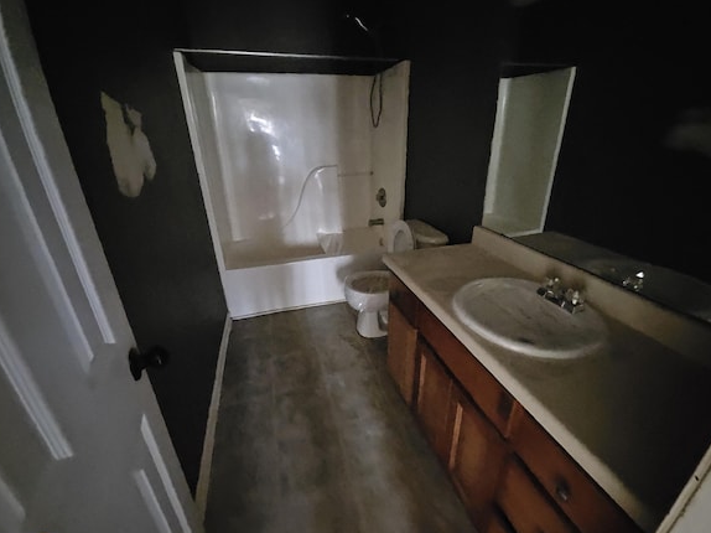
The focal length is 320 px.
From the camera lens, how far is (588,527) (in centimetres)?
63

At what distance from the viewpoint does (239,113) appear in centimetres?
284

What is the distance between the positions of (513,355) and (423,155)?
1658mm

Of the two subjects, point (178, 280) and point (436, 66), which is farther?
point (436, 66)

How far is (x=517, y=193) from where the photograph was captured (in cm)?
141

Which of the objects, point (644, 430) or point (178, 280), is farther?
point (178, 280)

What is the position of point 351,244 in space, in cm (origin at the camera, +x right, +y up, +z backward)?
(-4, 22, -315)

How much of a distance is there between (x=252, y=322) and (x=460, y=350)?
1.86 metres

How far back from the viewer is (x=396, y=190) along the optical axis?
101 inches

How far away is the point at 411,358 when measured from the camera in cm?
145

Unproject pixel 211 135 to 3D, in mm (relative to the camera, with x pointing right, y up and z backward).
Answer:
(-1217, 1108, -2725)

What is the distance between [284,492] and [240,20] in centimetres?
296

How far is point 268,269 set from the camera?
2.48m

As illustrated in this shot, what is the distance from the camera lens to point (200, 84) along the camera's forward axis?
2503 mm

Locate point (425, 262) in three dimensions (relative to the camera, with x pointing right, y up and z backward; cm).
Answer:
(32, 2, -145)

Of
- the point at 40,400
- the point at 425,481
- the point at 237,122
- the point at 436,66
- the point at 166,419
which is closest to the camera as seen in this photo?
the point at 40,400

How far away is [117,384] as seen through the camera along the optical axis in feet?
2.01

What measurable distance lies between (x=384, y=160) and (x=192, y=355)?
216cm

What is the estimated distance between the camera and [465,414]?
1.04 meters

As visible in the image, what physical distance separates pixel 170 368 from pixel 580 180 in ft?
5.33

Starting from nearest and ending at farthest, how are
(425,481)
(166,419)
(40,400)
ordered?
(40,400), (166,419), (425,481)

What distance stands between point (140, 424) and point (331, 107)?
292 cm

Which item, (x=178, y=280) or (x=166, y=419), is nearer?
(x=166, y=419)
